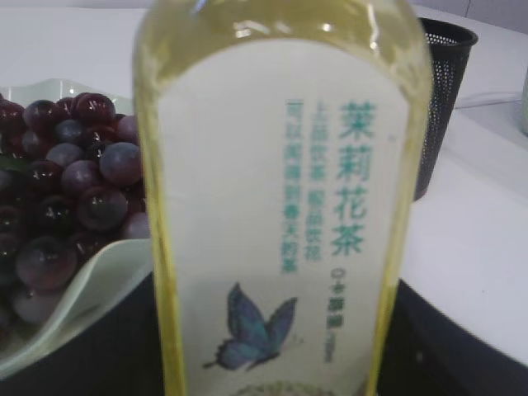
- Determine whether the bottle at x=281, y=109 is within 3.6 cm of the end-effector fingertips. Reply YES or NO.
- NO.
